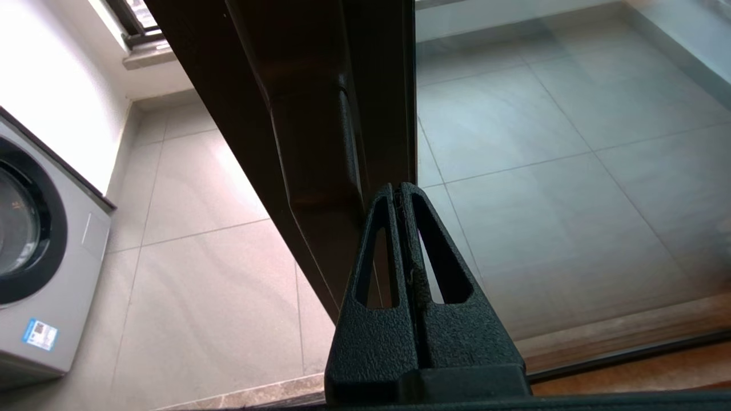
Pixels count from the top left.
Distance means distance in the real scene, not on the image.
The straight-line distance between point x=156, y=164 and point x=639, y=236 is 1873 mm.
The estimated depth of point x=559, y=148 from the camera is 1391 mm.
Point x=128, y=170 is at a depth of 1569 mm.
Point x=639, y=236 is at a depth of 1193 mm.
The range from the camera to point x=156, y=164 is 1570 mm.
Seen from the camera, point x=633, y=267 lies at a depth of 1145 mm.
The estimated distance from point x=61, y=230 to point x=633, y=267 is 1803 mm.
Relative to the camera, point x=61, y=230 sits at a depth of 1129 mm.
